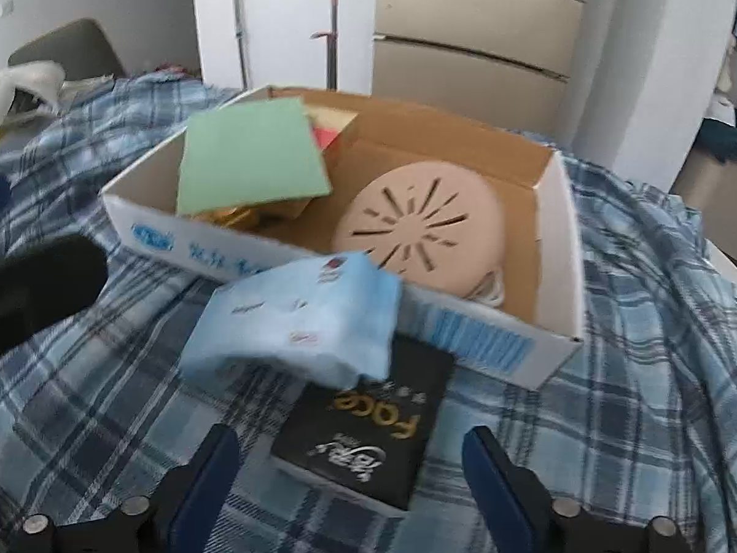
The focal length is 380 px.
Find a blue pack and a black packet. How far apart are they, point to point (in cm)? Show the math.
Blue pack: pixel (296, 314), depth ≈ 11.1 cm
Black packet: pixel (370, 437), depth ≈ 11.6 cm
Difference across the image ≈ 4.4 cm
Depth difference = 11.6 - 11.1 = 0.5 cm
Distance = sqrt(difference across the image^2 + depth difference^2) = sqrt(4.4^2 + 0.5^2) = 4.4 cm
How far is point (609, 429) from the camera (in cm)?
14.0
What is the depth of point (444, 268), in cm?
14.3
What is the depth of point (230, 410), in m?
0.143
